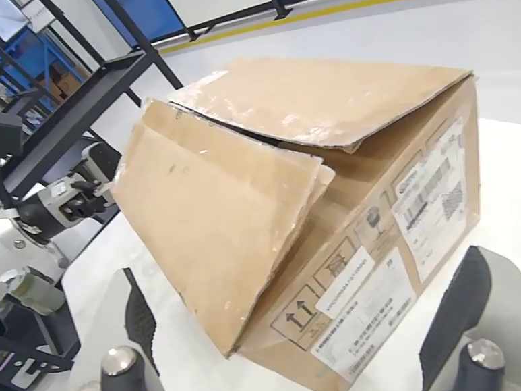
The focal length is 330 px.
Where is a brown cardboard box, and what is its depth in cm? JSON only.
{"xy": [298, 217], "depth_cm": 17.2}
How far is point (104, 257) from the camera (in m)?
0.625
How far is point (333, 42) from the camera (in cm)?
205.6
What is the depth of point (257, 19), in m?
3.022
